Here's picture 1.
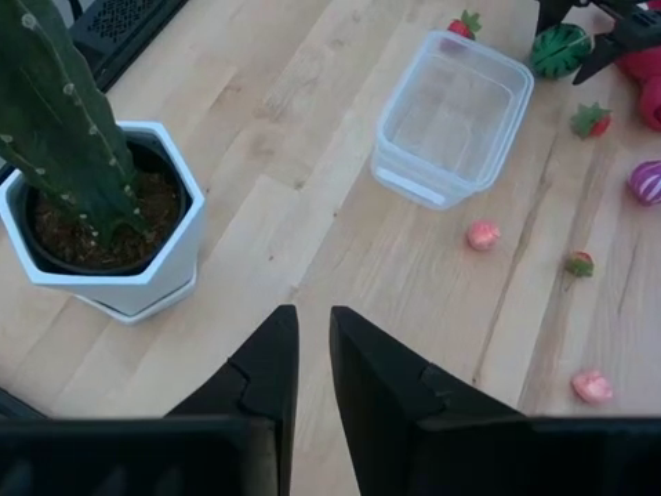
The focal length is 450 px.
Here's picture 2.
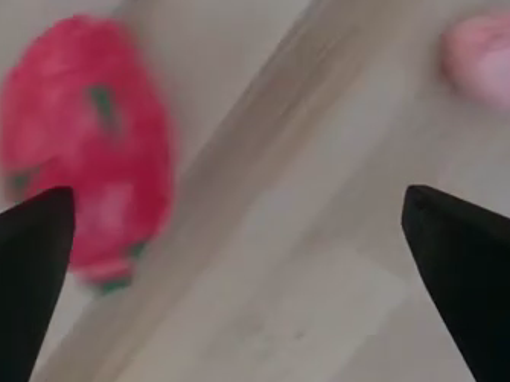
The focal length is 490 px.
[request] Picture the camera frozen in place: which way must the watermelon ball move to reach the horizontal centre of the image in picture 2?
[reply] right
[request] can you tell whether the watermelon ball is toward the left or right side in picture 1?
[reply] right
